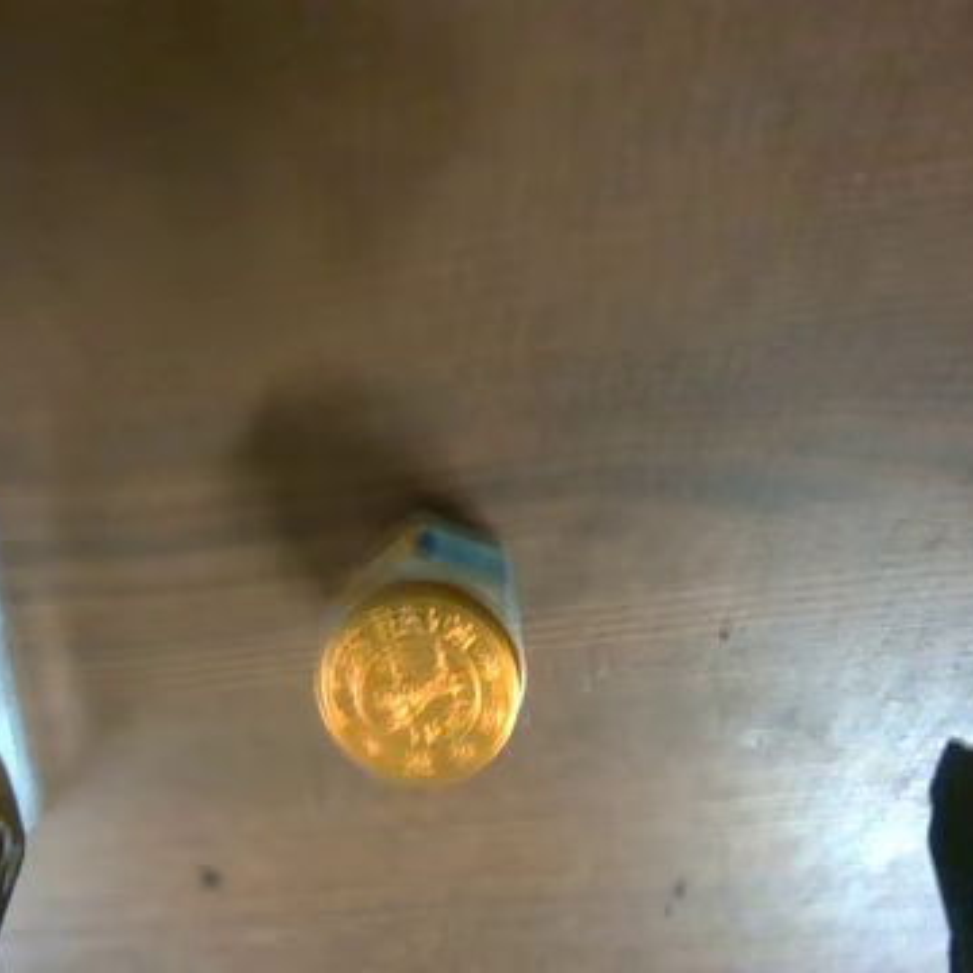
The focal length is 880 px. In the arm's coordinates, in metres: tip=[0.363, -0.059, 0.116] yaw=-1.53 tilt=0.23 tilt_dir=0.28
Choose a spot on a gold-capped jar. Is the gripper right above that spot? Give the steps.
Gold-capped jar: at (422, 671)
Going straight down, the gripper lands at: (465, 586)
Offset right in the image ~ -0.008 m
Offset up in the image ~ -0.015 m
Image right, in the arm's axes = (cos(yaw), sin(yaw)) = (cos(-1.53), sin(-1.53)) = (0.041, -0.999)
Image up, in the arm's axes = (-sin(yaw), cos(yaw)) = (0.999, 0.041)
Move = offset right * image right + offset up * image up = -0.008 * (0.041, -0.999) + (-0.015) * (0.999, 0.041) = (-0.015, 0.007) m
New position = tip + move = (0.363, -0.059) + (-0.015, 0.007) = (0.348, -0.052) m
Length of the move = sqrt((-0.015)**2 + 0.007**2) = 0.017 m
Lined up (within 0.02 m)? 0.017 < 0.02, so yes
